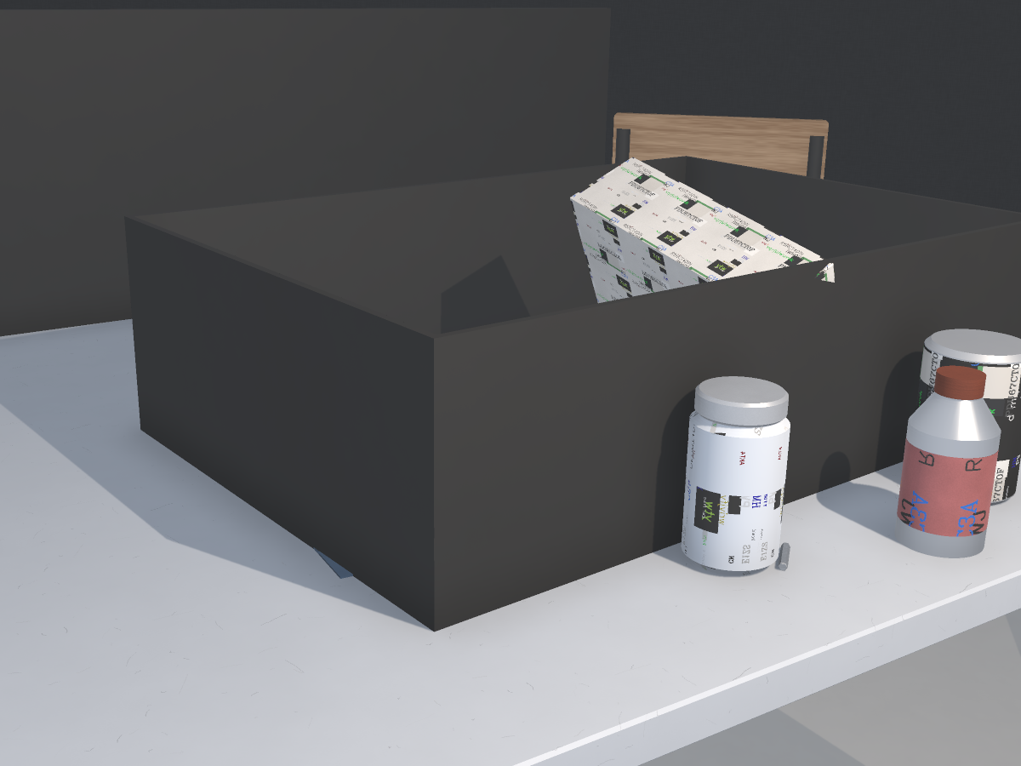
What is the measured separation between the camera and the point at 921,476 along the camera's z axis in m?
0.808

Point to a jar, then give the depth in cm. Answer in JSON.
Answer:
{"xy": [735, 475], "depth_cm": 75.8}

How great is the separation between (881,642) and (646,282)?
1.092 ft

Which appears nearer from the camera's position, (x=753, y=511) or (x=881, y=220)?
(x=753, y=511)

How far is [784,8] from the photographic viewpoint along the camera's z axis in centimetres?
337.1

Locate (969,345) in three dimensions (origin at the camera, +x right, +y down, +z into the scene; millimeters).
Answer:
(317, -26, 881)

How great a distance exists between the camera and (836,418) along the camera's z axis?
90.2 cm

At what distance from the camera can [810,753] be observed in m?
1.939

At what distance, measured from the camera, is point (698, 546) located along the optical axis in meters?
0.784

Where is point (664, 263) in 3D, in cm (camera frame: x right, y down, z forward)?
(10.9, -8.5, 91.0)

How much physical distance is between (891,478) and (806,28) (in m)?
2.686

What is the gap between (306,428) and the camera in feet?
2.582

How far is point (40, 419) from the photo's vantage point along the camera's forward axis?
40.41 inches

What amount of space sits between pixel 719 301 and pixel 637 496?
0.131 m

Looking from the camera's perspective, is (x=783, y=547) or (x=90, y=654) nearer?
(x=90, y=654)

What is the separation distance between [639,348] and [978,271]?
356mm

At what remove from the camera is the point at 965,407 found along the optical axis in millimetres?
794

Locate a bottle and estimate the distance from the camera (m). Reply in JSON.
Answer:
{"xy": [949, 468], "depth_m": 0.795}

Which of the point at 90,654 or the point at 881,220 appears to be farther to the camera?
the point at 881,220
